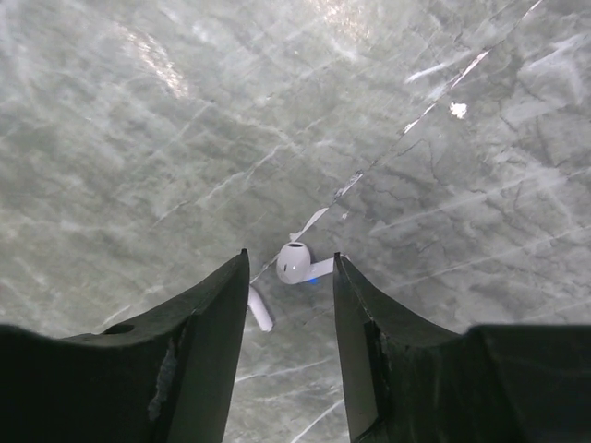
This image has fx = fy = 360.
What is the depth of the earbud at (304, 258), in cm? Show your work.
Actual span ≈ 1.7 cm
Opposite edges: (304, 245), (304, 281)
Span in the image = 281 − 245 = 36 px
Depth = focal length × actual span / span in the image = 360 × 1.7 / 36 = 17.0 cm
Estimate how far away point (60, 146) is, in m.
0.166
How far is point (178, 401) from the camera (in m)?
0.069
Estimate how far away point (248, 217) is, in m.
0.164
